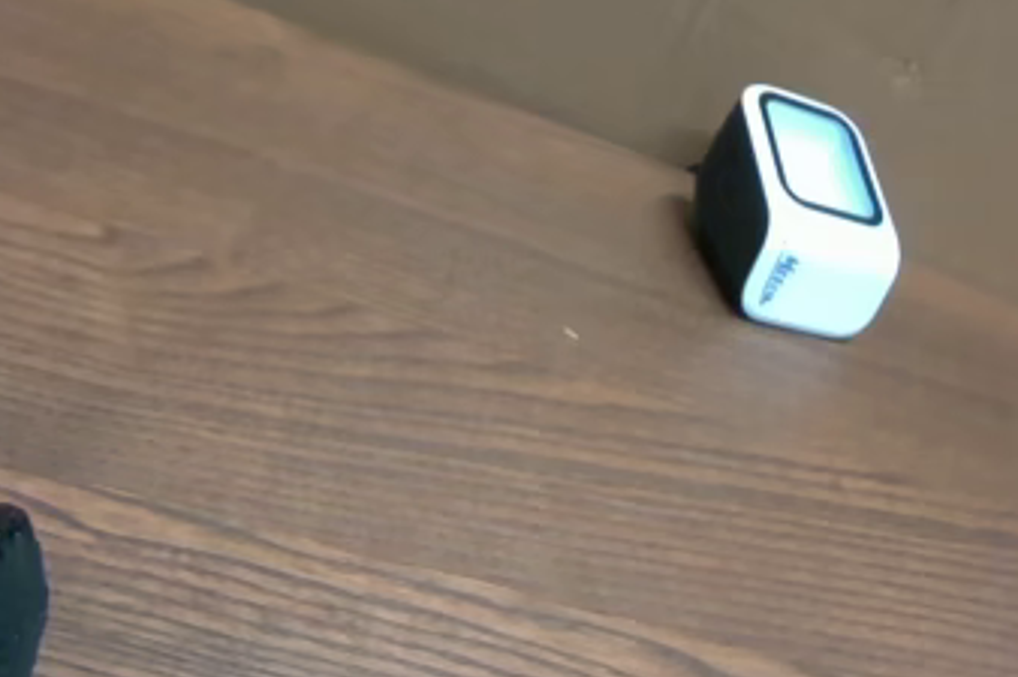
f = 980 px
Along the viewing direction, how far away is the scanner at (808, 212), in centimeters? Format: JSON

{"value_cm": 51.5}

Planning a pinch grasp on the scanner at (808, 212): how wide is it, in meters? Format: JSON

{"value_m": 0.119}

